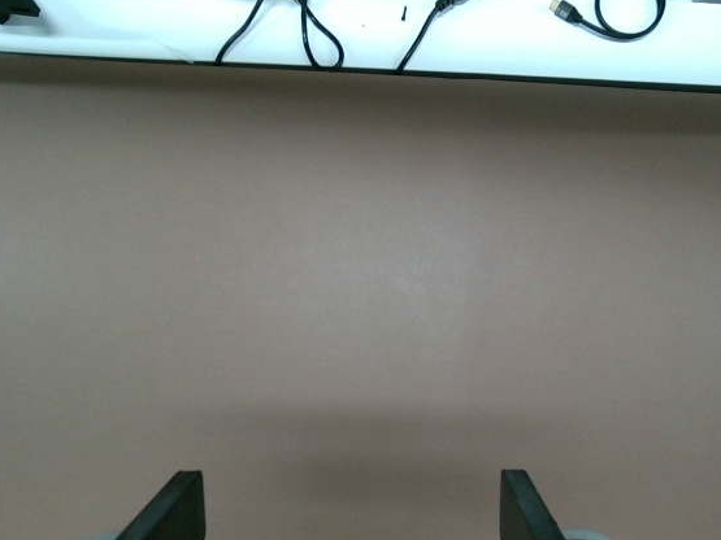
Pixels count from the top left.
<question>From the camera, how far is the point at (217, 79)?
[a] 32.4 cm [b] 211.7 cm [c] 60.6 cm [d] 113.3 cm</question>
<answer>c</answer>
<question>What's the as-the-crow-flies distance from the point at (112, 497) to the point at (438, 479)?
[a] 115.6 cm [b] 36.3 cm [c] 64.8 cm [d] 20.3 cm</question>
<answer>b</answer>
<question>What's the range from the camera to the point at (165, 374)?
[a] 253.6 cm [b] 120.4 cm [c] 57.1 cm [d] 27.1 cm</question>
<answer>c</answer>
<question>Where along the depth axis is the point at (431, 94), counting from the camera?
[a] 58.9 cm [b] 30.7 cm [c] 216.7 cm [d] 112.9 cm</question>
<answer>a</answer>
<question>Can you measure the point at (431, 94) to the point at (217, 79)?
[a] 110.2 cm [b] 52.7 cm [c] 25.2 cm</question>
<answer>c</answer>
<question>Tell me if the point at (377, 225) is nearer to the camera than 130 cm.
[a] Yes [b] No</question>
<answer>a</answer>
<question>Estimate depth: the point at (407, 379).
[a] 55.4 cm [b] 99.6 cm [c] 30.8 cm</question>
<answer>a</answer>
